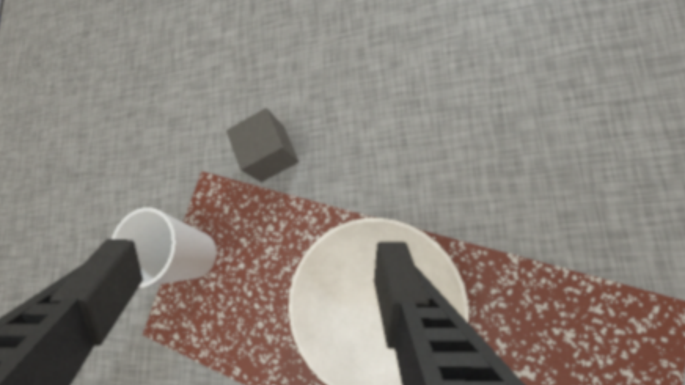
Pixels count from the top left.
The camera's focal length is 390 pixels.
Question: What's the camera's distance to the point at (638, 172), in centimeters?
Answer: 41.7

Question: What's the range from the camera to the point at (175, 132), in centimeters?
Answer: 57.1

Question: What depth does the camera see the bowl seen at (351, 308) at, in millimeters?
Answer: 444

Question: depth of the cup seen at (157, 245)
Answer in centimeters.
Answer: 48.3

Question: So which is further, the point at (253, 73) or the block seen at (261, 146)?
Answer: point at (253, 73)

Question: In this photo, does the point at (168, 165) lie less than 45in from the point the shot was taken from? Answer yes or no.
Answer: yes

